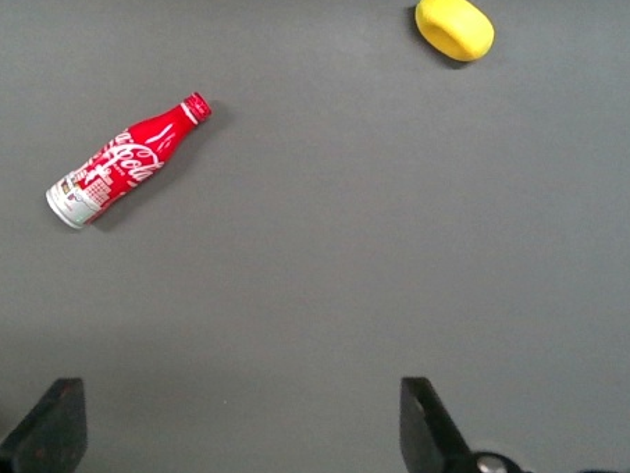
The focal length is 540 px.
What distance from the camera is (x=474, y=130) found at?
0.589m

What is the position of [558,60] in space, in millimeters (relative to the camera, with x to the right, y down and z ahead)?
(261, -190, 586)

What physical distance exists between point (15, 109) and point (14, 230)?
0.434 feet

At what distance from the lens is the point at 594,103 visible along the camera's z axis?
596 mm

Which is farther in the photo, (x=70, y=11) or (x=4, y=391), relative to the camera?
(x=4, y=391)

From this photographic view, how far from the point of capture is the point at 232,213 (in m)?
0.580

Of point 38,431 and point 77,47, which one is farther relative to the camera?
point 77,47

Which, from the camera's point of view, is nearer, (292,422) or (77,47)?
(77,47)

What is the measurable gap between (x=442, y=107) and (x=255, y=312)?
302 millimetres

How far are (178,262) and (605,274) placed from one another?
47.3 cm

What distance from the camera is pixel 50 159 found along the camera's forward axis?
55.5 centimetres

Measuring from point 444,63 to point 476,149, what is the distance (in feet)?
0.325

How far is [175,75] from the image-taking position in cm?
55.5

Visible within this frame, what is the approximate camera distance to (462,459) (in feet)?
0.344

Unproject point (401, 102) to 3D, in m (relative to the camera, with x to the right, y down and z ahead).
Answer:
(0.092, -0.145, 0.578)

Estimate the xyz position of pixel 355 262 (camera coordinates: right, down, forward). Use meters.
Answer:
(0.043, 0.028, 0.598)

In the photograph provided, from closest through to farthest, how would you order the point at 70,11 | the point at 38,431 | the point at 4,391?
the point at 38,431 < the point at 70,11 < the point at 4,391

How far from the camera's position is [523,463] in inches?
25.42

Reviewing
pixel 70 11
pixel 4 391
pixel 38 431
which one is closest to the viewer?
pixel 38 431

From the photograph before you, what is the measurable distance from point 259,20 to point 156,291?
0.315 meters

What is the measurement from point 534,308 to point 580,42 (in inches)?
11.55

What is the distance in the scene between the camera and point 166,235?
1.893 feet

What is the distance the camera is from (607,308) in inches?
24.74
